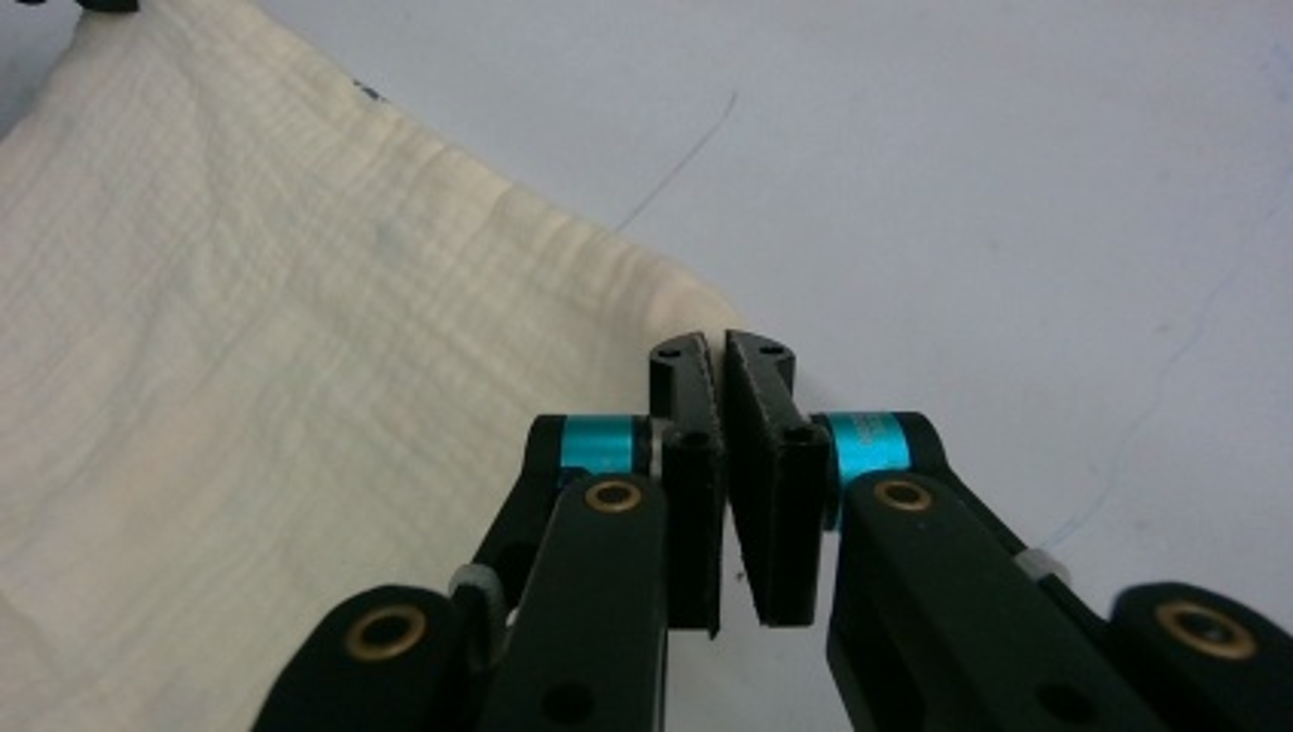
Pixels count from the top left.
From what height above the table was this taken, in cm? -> 13.9
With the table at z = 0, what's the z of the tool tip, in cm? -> 3.9
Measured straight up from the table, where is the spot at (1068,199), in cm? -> 0.0
